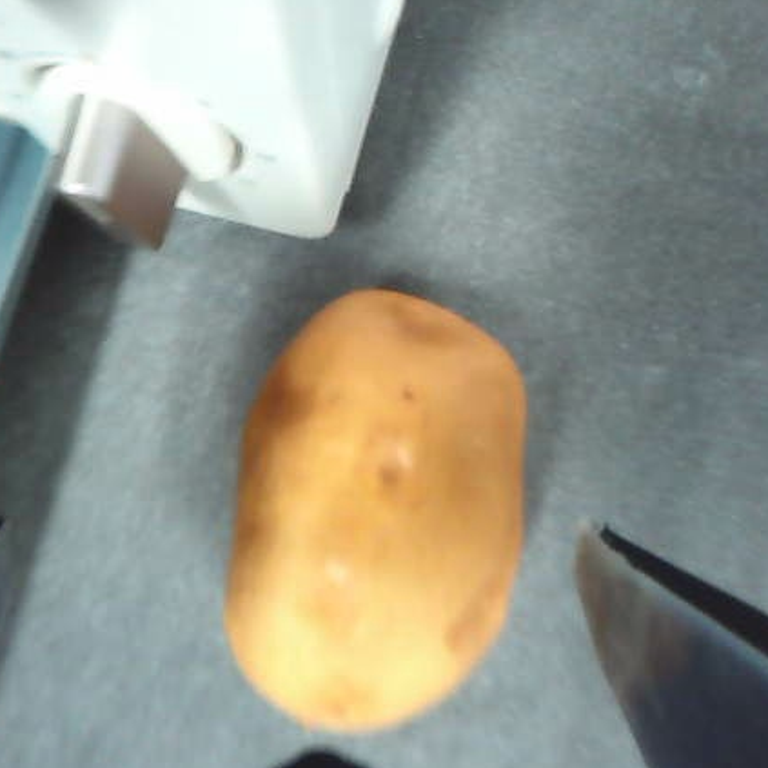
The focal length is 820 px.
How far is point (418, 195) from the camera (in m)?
0.22
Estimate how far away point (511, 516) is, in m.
0.17
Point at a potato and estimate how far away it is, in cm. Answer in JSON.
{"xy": [380, 500], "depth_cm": 16.2}
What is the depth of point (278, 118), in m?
0.13
